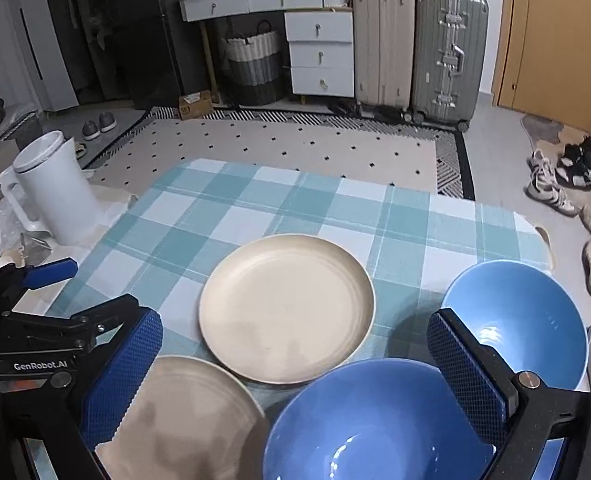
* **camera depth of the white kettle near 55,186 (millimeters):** 606
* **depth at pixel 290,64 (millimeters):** 2101
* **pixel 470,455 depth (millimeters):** 214
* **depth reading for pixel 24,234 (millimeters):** 685
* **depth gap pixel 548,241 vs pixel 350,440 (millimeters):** 809
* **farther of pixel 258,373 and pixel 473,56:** pixel 473,56
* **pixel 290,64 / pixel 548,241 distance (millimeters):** 2013
